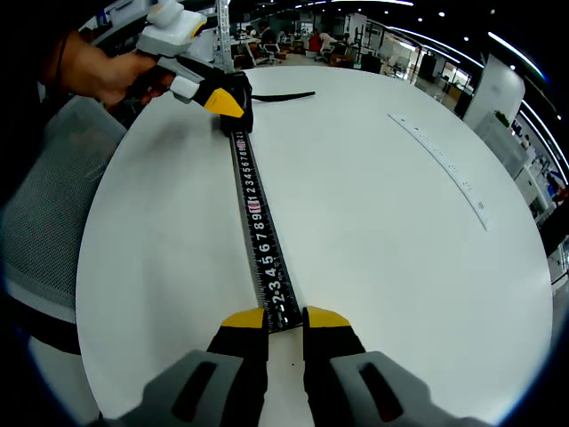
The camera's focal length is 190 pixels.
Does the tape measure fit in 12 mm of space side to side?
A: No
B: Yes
A

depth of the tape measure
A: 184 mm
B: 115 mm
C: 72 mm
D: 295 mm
B

